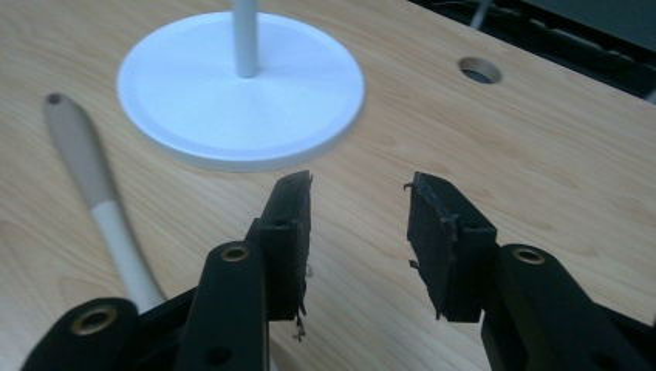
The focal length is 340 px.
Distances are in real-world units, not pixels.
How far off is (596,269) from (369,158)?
177 millimetres

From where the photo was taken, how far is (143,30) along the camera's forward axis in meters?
0.338

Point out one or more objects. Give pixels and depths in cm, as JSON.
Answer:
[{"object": "handle", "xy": [88, 181], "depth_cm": 22.1}]

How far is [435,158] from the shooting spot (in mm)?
277

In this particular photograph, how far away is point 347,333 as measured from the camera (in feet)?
0.615

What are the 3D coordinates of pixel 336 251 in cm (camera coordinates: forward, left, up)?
(21.6, -0.6, -4.3)

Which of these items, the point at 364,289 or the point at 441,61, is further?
the point at 441,61

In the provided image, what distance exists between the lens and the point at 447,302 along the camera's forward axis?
7.6 cm

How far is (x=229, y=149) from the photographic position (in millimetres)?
246

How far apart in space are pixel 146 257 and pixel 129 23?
0.270 metres

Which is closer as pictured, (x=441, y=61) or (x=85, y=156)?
(x=85, y=156)

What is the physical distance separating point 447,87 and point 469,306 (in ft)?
1.004

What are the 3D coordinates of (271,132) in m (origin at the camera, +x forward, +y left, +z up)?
(0.261, 0.043, 0.041)

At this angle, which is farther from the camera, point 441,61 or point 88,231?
point 441,61

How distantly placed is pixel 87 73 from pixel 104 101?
4.3cm

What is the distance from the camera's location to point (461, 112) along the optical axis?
12.55 inches

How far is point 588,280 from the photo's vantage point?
226 millimetres

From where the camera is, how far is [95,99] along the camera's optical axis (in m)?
0.273
